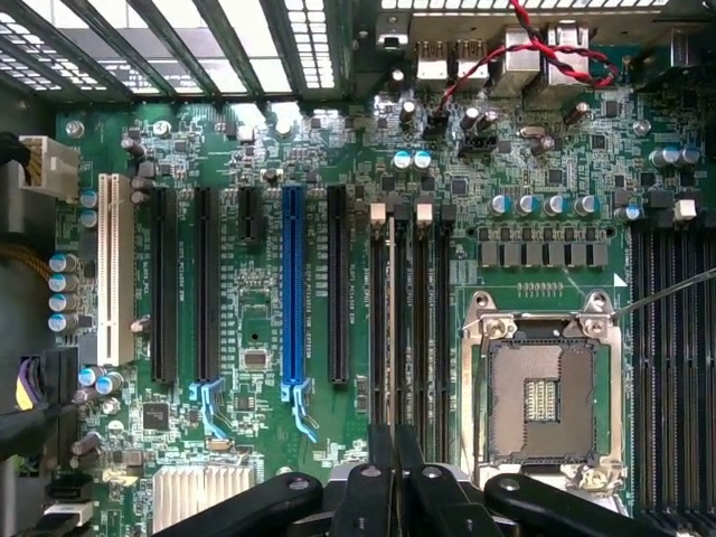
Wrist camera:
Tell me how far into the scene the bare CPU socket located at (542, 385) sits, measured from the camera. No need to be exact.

21 centimeters

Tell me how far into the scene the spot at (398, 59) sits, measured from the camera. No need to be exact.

20 centimeters

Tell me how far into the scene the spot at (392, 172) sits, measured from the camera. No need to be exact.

21 centimeters

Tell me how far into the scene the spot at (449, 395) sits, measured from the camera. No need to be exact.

21 centimeters

